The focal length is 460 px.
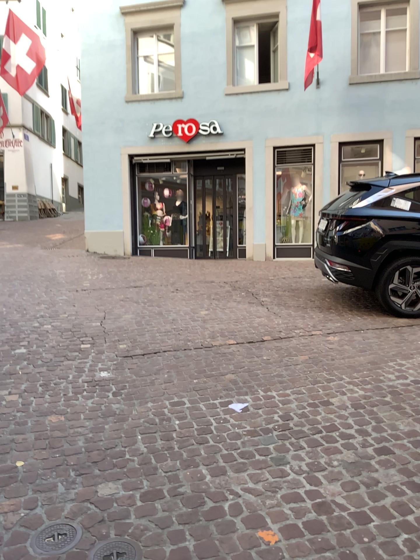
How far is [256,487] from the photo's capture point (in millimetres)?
2254

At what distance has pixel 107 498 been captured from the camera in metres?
2.17

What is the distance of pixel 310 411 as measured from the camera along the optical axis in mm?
3027

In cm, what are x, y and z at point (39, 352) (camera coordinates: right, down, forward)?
(-152, 66, 413)

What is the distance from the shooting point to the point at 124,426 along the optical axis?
2.84 metres

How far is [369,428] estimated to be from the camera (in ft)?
9.18

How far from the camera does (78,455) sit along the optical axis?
2521 mm

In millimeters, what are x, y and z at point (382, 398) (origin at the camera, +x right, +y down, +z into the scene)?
(1181, 822, 3191)

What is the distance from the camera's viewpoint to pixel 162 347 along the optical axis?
428cm

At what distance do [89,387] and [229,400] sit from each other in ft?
3.44

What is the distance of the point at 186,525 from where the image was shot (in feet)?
6.54

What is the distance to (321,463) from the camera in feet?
8.04

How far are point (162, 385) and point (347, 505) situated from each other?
1694mm

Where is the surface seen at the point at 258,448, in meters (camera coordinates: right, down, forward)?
(0.26, 0.95, 2.60)

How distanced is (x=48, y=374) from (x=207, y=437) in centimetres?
159

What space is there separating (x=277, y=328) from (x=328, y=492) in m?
2.71
